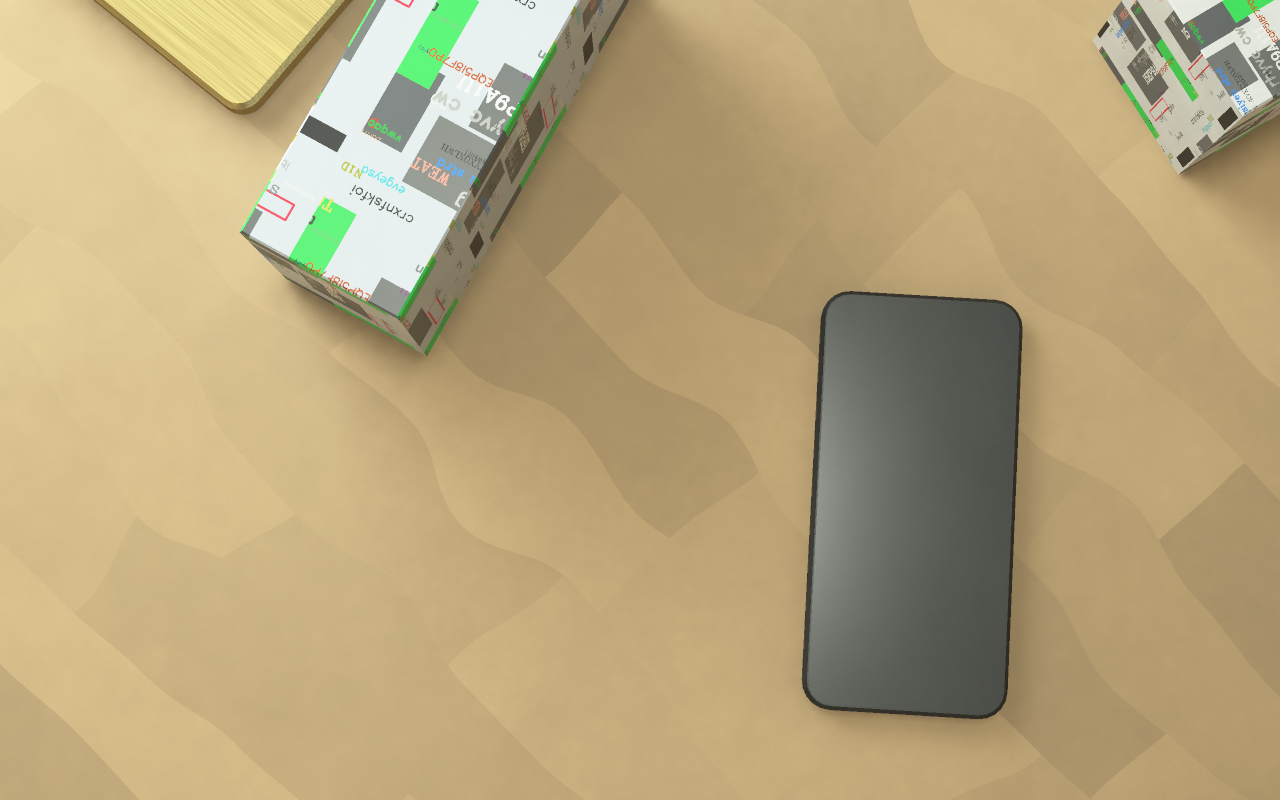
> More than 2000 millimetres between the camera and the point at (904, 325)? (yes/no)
no
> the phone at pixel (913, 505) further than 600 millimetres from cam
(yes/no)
yes
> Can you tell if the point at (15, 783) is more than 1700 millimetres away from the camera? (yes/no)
no
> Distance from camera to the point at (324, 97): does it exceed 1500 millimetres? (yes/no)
no
